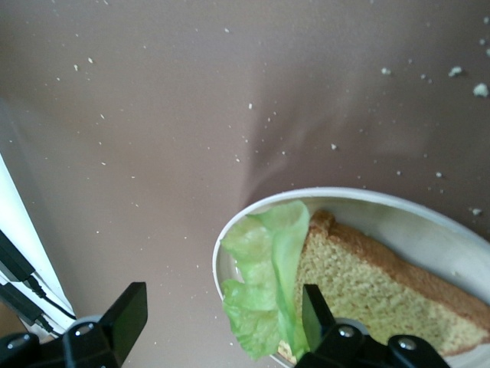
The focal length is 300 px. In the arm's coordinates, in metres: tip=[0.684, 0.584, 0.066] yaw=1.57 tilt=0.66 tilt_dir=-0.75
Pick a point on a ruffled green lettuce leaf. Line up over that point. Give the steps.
Ruffled green lettuce leaf: at (264, 291)
Going straight down, the gripper lands at: (246, 264)
Offset right in the image ≈ 0.015 m
Offset up in the image ≈ -0.013 m
Image right, in the arm's axes = (cos(yaw), sin(yaw)) = (cos(1.57), sin(1.57)) = (0.001, 1.000)
Image up, in the arm's axes = (-sin(yaw), cos(yaw)) = (-1.000, 0.001)
Move = offset right · image right + offset up · image up = 0.015 · (0.001, 1.000) + (-0.013) · (-1.000, 0.001) = (0.013, 0.015) m
Goal = tip + move = (0.684, 0.584) + (0.013, 0.015) = (0.697, 0.599) m
Length of the move = √(0.013² + 0.015²) = 0.01985 m
Lined up already (within 0.02 m)? 0.01985 < 0.02, so yes
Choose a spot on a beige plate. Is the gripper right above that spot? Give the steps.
Beige plate: at (398, 218)
Going straight down, the gripper lands at: (246, 264)
Offset right in the image ≈ 0.074 m
Offset up in the image ≈ 0.040 m
Image right, in the arm's axes = (cos(yaw), sin(yaw)) = (cos(1.57), sin(1.57)) = (0.001, 1.000)
Image up, in the arm's axes = (-sin(yaw), cos(yaw)) = (-1.000, 0.001)
Move = offset right · image right + offset up · image up = 0.074 · (0.001, 1.000) + 0.040 · (-1.000, 0.001) = (-0.040, 0.074) m
Goal = tip + move = (0.684, 0.584) + (-0.040, 0.074) = (0.644, 0.658) m
Length of the move = √((-0.040)² + 0.074²) = 0.084 m
Lined up (within 0.02 m)? 0.084 ≥ 0.02, so no
